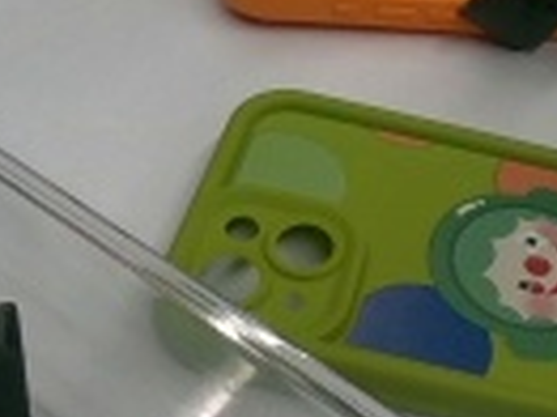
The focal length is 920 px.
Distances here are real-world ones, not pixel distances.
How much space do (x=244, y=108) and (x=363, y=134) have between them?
0.097ft

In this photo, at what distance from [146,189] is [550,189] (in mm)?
97

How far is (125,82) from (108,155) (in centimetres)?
2.6

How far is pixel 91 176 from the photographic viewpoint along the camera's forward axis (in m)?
0.229

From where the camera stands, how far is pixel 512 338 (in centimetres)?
18.7

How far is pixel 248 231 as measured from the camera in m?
0.207

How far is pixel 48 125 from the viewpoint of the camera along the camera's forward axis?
0.240m

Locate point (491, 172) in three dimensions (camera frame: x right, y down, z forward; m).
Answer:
(0.052, -0.009, 0.219)

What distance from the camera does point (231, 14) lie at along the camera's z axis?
27.2cm

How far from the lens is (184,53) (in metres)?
0.261

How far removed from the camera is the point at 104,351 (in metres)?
0.196

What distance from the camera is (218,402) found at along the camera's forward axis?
188 millimetres

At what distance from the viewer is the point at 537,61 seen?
10.40 inches

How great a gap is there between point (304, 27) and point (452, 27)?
43mm

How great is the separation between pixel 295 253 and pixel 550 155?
6.9cm

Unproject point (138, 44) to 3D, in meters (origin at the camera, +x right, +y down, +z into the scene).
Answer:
(-0.037, -0.044, 0.262)

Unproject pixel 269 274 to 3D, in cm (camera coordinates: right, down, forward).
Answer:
(-0.1, 1.4, 19.5)

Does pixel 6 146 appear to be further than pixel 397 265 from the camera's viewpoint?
Yes

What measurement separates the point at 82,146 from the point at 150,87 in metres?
0.027
